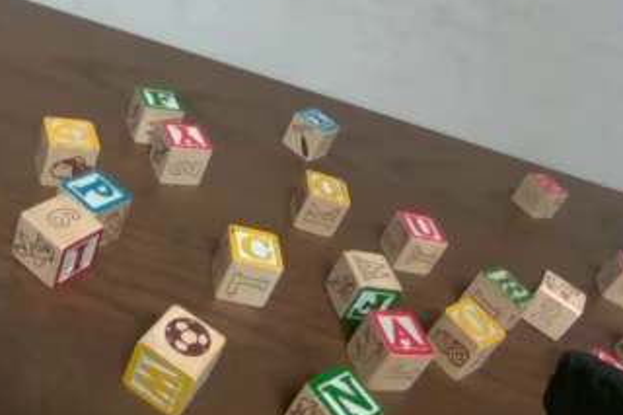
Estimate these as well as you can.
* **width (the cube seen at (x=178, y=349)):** 3 centimetres
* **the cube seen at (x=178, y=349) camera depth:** 27 centimetres
